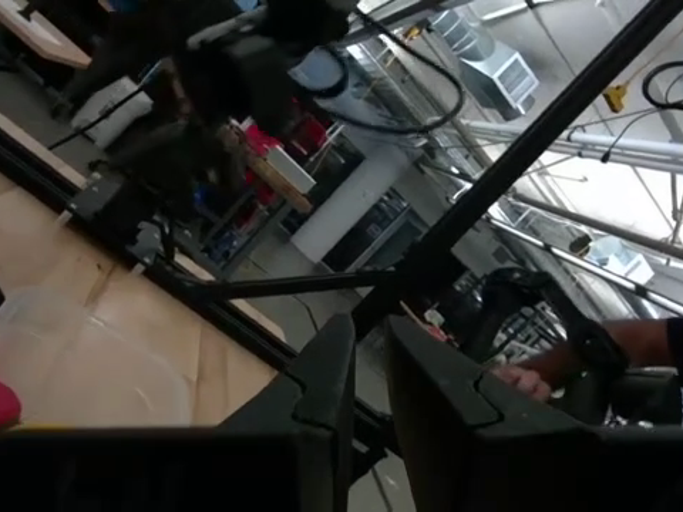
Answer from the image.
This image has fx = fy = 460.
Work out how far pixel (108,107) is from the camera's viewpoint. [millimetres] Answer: 3004 millimetres.
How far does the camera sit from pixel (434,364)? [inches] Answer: 3 inches.
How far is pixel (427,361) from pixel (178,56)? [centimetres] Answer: 32 centimetres.
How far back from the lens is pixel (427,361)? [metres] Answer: 0.08 metres.
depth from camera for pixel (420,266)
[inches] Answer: 29 inches.
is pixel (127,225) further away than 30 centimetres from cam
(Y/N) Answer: Y.
